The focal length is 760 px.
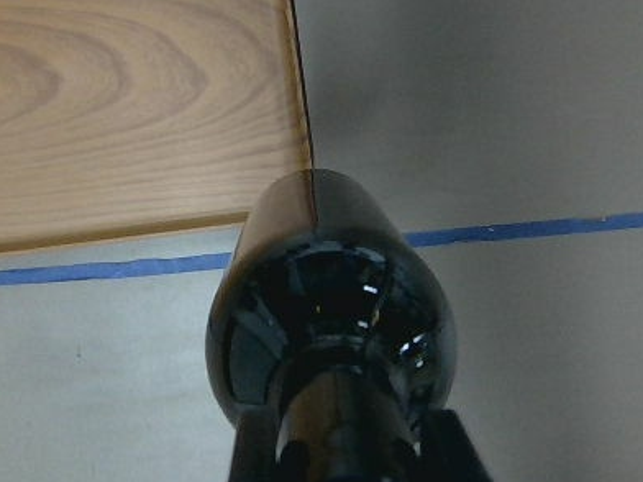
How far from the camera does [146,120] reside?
462mm

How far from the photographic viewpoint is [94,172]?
1.532 ft

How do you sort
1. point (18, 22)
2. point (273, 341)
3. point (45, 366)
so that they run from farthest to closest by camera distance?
point (45, 366) > point (18, 22) > point (273, 341)

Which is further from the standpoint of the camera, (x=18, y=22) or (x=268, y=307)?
(x=18, y=22)

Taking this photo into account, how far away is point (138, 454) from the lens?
508 millimetres

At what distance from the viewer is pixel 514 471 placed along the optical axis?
52.1cm

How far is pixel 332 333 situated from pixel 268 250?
0.111 ft

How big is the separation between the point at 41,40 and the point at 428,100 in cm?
24.2

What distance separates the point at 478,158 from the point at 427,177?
34 millimetres

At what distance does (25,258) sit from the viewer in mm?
477

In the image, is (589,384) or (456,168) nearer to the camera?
(456,168)

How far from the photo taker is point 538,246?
1.612ft

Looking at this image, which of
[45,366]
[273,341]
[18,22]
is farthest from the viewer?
[45,366]

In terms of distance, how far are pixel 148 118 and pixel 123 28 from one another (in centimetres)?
5.7

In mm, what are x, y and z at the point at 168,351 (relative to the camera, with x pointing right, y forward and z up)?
(-99, 495, -71)

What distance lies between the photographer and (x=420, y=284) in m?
0.217

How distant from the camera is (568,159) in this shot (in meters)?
0.481

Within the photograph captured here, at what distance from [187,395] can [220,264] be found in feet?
0.296

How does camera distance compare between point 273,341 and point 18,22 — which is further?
point 18,22

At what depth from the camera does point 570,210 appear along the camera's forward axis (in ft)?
1.600

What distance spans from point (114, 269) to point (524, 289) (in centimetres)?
26.3

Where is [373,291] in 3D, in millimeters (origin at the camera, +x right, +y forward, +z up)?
(14, 208, -13)

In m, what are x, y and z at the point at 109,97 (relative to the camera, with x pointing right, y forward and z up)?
(-0.131, 0.458, 0.088)
